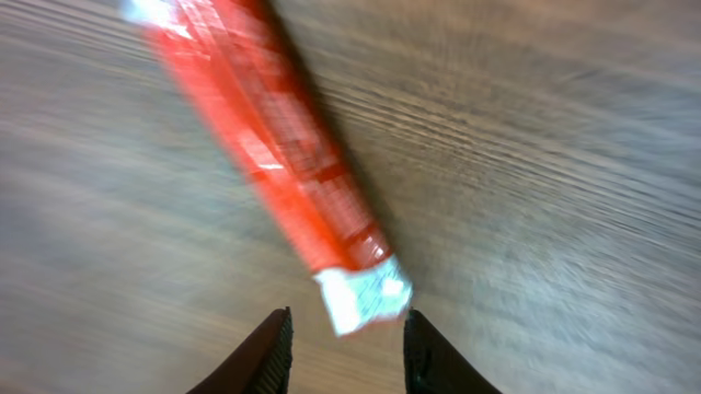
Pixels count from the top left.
**Question:** Tell me how to nudge the arm so it's aiming right at the red packet.
**Answer:** 3.2 cm left; 7.1 cm up

**Question:** Give the along-axis distance from the fingertip plane to the red packet.
**Answer:** Approx. 1.9 cm

